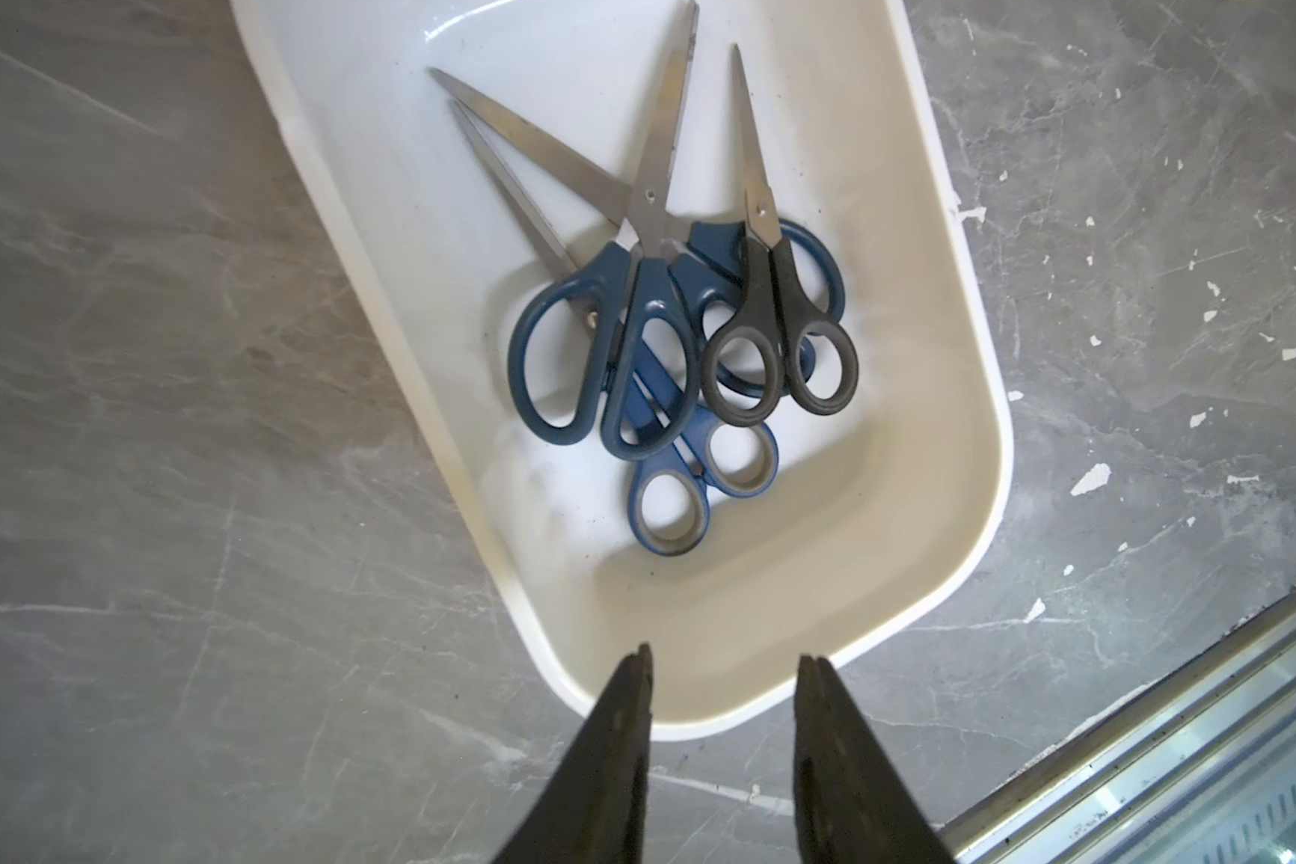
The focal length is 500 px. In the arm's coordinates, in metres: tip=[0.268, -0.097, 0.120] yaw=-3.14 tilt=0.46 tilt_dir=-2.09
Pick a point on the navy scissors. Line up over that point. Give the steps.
Navy scissors: at (706, 273)
Where the gripper would land: (649, 514)
Gap right in the image ≈ 0.020 m
Gap up in the image ≈ 0.089 m
Image right, in the arm's axes = (cos(yaw), sin(yaw)) = (cos(-3.14), sin(-3.14)) = (-1.000, -0.002)
Image up, in the arm's axes = (-sin(yaw), cos(yaw)) = (0.002, -1.000)
Move = gap right · image right + gap up · image up = 0.020 · (-1.000, -0.002) + 0.089 · (0.002, -1.000) = (-0.020, -0.089) m
Target = tip + move = (0.268, -0.097) + (-0.020, -0.089) = (0.248, -0.186) m
Length of the move = √((-0.020)² + (-0.089)²) = 0.091 m
Lined up to begin with (within 0.02 m)? 0.091 ≥ 0.02, so no
